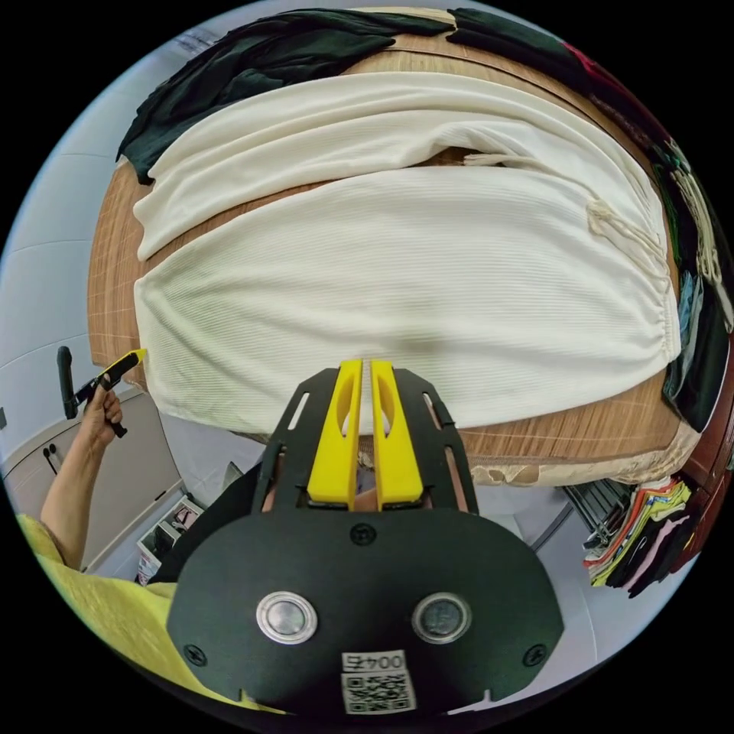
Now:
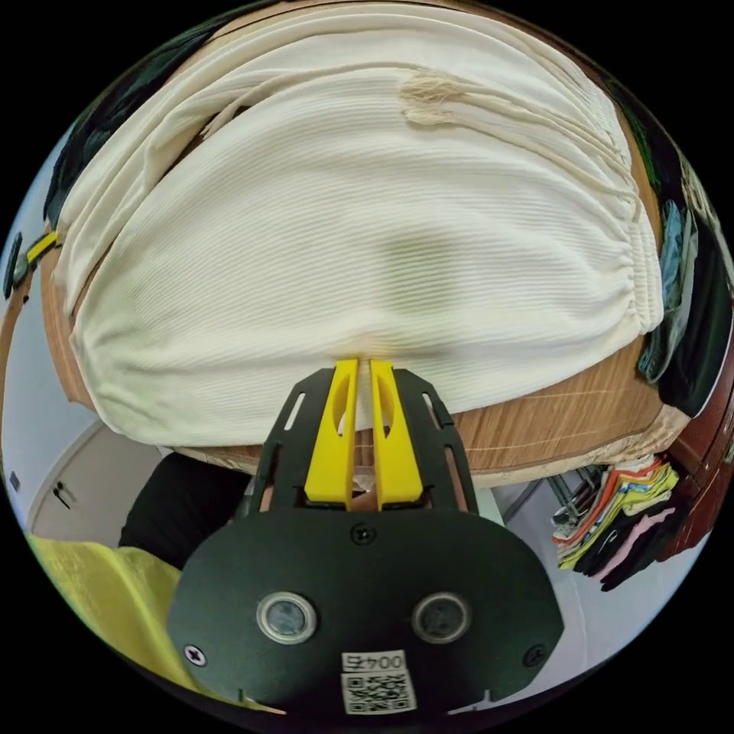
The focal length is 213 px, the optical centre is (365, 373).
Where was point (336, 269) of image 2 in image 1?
[552, 300]
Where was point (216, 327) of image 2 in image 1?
[464, 312]
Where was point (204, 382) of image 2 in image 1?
[420, 360]
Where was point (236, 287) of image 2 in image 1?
[491, 287]
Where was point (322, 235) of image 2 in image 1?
[547, 276]
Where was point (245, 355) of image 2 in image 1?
[485, 341]
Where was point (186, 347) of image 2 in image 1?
[417, 320]
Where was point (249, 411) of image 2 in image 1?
[460, 394]
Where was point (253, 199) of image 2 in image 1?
[510, 232]
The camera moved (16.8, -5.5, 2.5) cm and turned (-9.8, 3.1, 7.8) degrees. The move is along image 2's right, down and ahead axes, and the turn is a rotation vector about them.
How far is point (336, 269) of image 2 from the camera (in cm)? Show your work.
Match in image 1: (552, 300)
Lens distortion: too large to triangulate
Estimated depth ≈ 11.3 cm
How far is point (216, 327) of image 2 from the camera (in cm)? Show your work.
Match in image 1: (464, 312)
Lens distortion: too large to triangulate
Estimated depth ≈ 12.7 cm
